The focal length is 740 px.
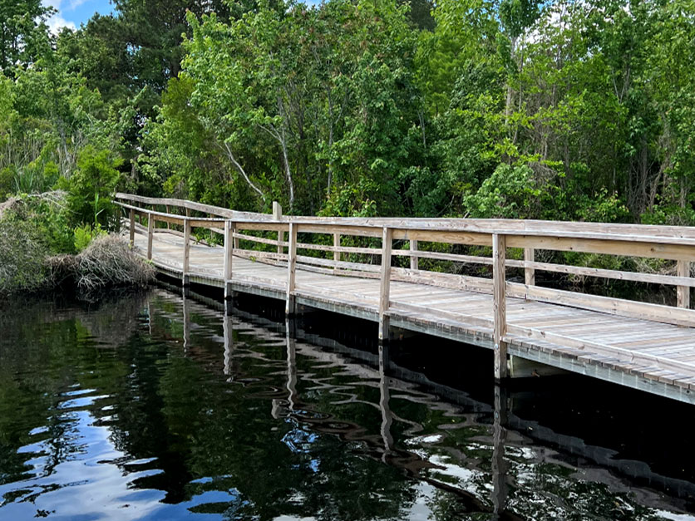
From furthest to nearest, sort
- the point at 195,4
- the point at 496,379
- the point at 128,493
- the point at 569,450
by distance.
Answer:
the point at 195,4
the point at 496,379
the point at 569,450
the point at 128,493

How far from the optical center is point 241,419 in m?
6.96

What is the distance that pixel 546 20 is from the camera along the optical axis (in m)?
20.4

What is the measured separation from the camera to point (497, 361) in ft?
25.7

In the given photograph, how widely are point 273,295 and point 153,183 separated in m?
15.1

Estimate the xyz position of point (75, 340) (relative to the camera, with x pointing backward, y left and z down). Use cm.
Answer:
(-1097, 408, 119)

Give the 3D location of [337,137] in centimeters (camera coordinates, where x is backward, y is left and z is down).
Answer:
(-1987, 26, -331)

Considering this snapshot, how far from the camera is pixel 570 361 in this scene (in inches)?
272

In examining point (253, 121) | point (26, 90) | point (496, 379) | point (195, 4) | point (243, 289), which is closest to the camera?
point (496, 379)

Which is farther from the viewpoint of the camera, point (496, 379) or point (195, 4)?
point (195, 4)

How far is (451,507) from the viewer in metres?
4.99

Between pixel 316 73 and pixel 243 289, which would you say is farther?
pixel 316 73

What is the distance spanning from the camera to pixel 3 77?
26275mm

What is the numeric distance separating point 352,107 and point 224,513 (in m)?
15.9

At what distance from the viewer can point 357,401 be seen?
25.2 ft

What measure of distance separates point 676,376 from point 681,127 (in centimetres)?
1535

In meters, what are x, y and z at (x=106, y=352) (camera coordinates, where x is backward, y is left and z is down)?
(-10.10, 3.32, 1.27)

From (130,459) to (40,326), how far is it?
7.02 metres

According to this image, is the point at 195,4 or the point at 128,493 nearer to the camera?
the point at 128,493

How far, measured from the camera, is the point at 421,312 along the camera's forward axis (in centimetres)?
919

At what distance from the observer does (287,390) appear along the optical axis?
8.10m

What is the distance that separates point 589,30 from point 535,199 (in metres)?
5.13

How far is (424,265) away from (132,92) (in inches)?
908
